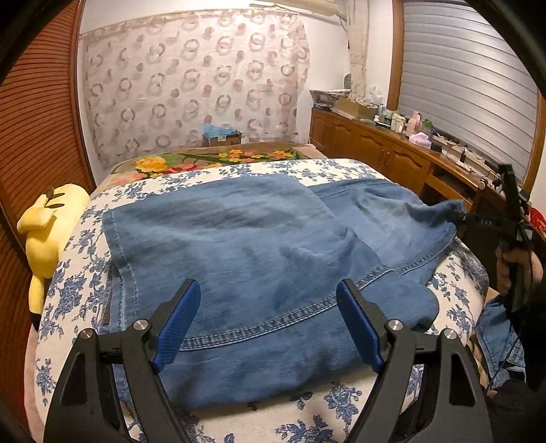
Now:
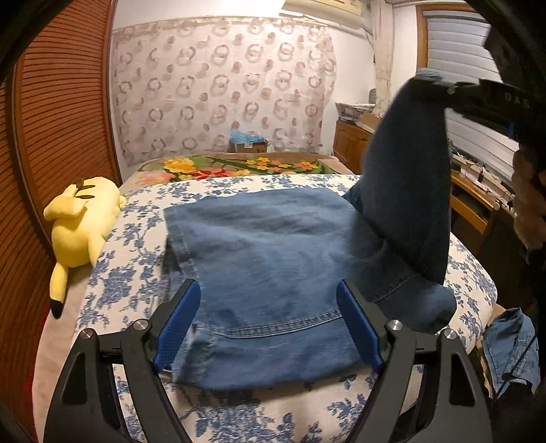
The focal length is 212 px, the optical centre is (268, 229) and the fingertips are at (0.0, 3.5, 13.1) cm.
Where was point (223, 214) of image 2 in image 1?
[162, 212]
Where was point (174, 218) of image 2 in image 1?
[111, 221]
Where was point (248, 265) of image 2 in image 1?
[184, 267]
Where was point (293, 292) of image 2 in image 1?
[234, 297]
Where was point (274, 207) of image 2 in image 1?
[218, 200]
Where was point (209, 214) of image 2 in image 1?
[147, 214]
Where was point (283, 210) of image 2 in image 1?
[228, 202]
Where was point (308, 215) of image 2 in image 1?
[257, 206]
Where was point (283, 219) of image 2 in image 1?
[226, 212]
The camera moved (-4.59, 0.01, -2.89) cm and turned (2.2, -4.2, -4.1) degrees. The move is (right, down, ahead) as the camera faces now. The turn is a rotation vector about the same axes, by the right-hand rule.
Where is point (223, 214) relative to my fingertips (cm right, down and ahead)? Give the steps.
Match in image 1: (162, 212)
Lens distortion: too large to triangulate
Depth ≈ 25.5 cm
Right of the camera = (x − centre x) × depth ÷ focal length = (223 − 268) × 25.5 ÷ 212 = -5.4 cm
Down from the camera = (y − centre y) × depth ÷ focal length = (214 − 229) × 25.5 ÷ 212 = -1.8 cm
Offset = (right, down, depth) − fingertips = (-5.4, -1.8, 25.5) − (0.0, 3.5, 13.1) = (-5.4, -5.3, 12.4) cm
Between the fingers? no
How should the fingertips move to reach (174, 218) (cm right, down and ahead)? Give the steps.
Match in image 1: (111, 221)
Lens distortion: too large to triangulate
Depth ≈ 23.0 cm
Right of the camera ≈ -11.0 cm
Down from the camera ≈ -1.3 cm
Offset = (right, down, depth) − fingertips = (-11.0, -1.3, 23.0) − (0.0, 3.5, 13.1) = (-11.0, -4.8, 9.9) cm
Between the fingers? no
